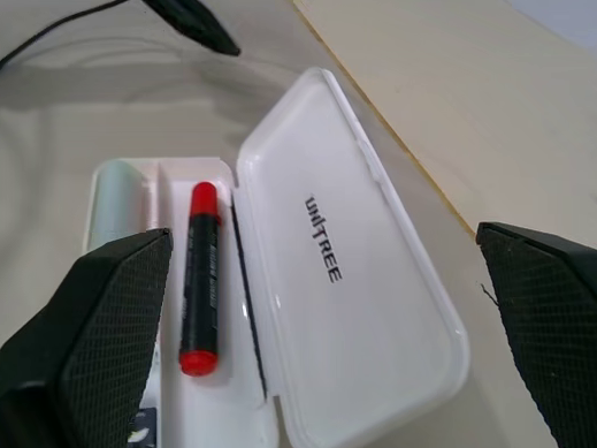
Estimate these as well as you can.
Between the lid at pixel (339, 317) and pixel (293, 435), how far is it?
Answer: Measured in 3D, the distance from pixel (293, 435) to the lid at pixel (339, 317) is 5.2 cm.
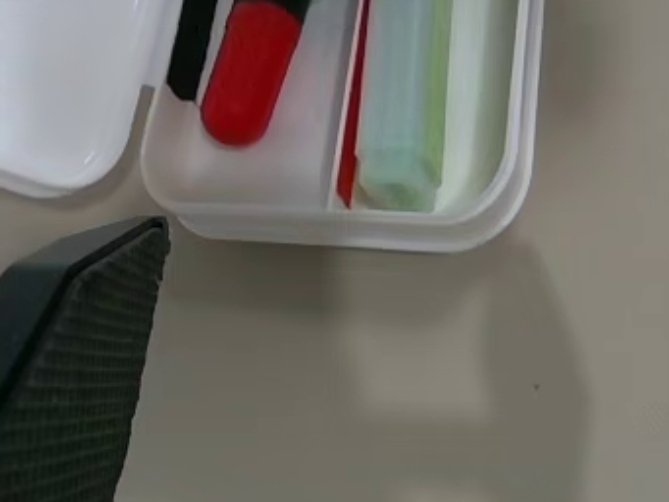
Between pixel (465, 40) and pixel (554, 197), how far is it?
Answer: Measured in 3D, the distance from pixel (554, 197) to pixel (465, 40) is 3.9 cm.
